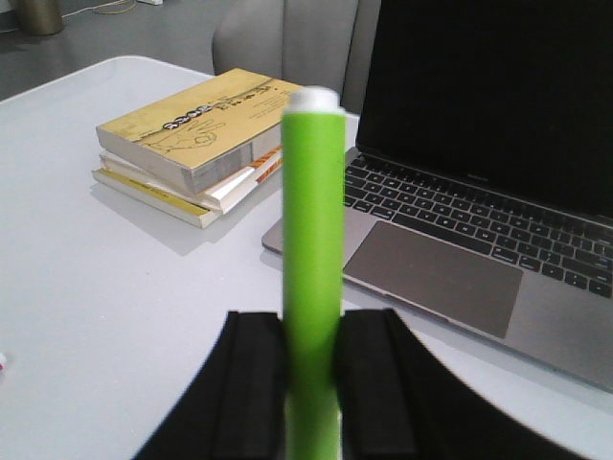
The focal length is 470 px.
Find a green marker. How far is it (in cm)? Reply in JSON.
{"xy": [313, 117], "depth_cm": 9.4}
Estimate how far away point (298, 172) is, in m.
0.10
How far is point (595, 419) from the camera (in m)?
0.32
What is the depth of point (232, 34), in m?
0.88
